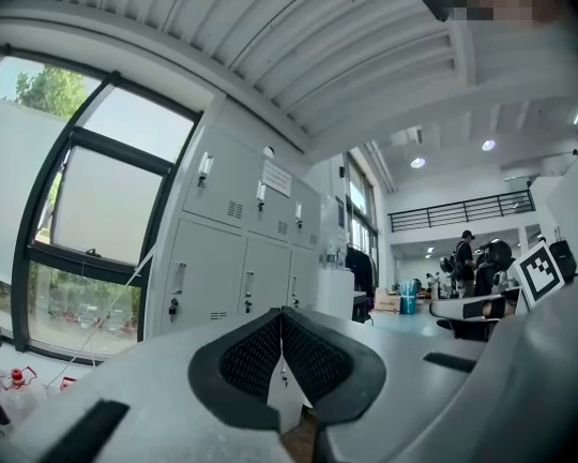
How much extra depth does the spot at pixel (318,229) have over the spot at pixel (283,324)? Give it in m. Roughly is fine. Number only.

1.03

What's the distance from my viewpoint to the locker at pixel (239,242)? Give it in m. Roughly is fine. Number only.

0.66

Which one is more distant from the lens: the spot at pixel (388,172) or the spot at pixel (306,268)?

spot at pixel (388,172)

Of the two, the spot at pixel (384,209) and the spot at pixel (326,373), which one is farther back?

spot at pixel (384,209)

